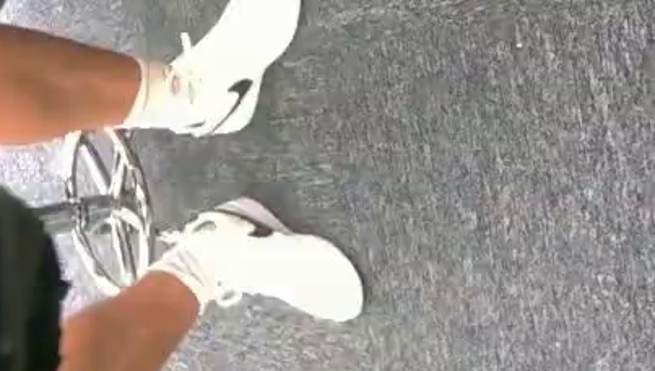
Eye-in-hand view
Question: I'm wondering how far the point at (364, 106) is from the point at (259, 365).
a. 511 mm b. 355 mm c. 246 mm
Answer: a.

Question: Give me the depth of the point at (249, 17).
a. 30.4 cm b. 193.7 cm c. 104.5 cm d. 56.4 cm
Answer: c.

